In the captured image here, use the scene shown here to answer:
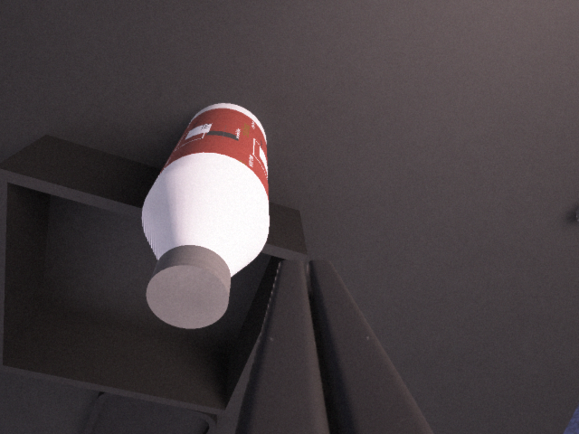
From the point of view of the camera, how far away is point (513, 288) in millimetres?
383

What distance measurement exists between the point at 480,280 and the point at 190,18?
33.2 centimetres

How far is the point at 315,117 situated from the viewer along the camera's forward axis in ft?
0.955

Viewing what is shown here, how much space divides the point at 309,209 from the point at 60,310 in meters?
0.255

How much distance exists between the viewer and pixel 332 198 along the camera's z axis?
32.5 centimetres

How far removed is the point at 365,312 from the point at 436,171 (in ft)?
0.501

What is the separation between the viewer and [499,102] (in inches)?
11.63

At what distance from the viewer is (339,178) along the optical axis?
1.038 feet

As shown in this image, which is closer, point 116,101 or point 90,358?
point 116,101

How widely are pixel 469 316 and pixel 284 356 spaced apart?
387mm

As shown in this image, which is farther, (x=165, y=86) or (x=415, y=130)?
(x=415, y=130)

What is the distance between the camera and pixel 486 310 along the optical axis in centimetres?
39.5

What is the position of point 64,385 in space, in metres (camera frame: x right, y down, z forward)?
(-0.246, 0.184, 0.415)

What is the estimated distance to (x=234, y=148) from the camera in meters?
0.204

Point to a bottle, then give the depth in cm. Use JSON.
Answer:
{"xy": [206, 215], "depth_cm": 16.0}

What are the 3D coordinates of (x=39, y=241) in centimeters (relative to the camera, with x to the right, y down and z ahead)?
(-20.4, 2.0, 30.8)

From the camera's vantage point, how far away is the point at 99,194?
242 mm

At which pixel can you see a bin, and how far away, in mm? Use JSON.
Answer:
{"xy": [101, 280], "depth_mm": 347}

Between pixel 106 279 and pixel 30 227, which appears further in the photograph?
pixel 106 279
